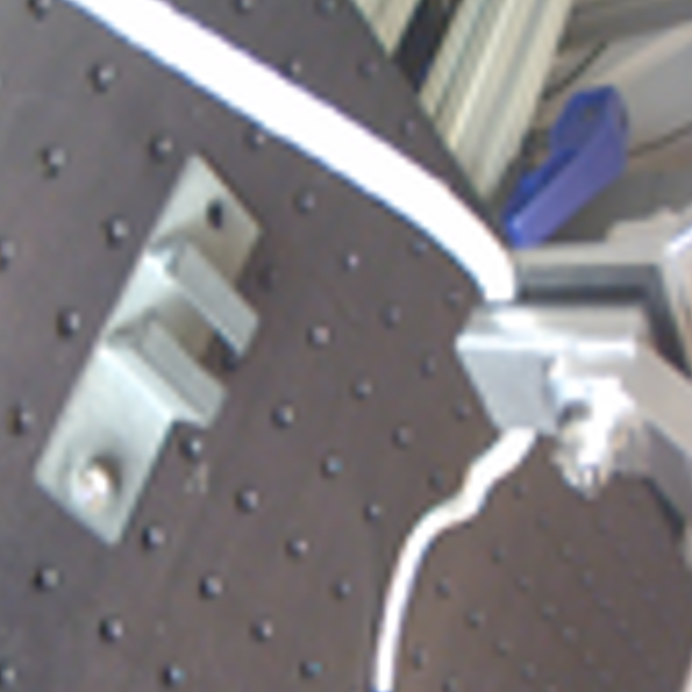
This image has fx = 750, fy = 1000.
The surface at column 217, row 560 appears at a camera distance of 9.3 inches.
As the crow flies, the surface at column 438, row 681 to the surface at column 103, row 560 is 6.1 inches.
The surface at column 103, row 296 sits 8.3 inches from the camera.
The depth of the surface at column 288, row 552 is 10.0 inches.
The estimated depth of the surface at column 438, row 681 from the camera is 11.9 inches.
The photo places the surface at column 39, row 210 at a depth of 7.8 inches.
The camera's distance to the surface at column 103, row 560 comes out to 8.3 inches.
